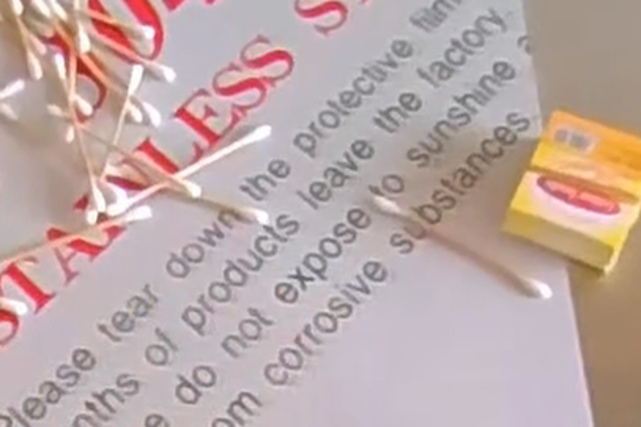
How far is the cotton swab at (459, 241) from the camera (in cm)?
43.2
